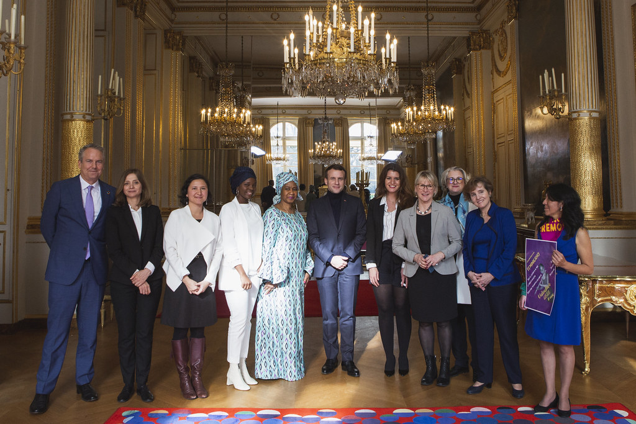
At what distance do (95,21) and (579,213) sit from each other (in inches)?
291

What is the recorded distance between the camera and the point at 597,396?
3.25 m

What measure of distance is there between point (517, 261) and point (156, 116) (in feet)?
24.3

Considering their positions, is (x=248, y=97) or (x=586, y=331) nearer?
(x=586, y=331)

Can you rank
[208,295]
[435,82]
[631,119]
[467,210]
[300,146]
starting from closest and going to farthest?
[208,295] < [467,210] < [631,119] < [435,82] < [300,146]

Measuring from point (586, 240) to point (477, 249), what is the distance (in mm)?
694

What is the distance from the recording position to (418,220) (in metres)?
3.50

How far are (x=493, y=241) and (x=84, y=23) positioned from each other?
16.2 ft

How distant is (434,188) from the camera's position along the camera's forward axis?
11.6 feet

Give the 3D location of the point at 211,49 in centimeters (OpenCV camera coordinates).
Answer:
(-300, -459, 1328)

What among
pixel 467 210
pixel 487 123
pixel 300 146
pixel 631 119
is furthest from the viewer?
pixel 300 146

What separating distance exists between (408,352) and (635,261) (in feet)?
10.4

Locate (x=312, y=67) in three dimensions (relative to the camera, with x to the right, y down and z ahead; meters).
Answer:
(-0.08, -1.85, 6.02)

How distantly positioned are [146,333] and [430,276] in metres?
2.05

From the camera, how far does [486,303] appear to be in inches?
131

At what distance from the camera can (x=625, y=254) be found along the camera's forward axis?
18.2 ft

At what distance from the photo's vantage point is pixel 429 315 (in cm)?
342

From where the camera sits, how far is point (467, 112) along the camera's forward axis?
36.8 ft

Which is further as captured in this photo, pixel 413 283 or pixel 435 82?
pixel 435 82

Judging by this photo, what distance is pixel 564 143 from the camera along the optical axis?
265 inches

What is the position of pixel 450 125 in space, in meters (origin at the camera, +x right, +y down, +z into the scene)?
(2.65, -1.72, 9.40)

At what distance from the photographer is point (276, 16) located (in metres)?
9.90

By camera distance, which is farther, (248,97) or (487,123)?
(248,97)
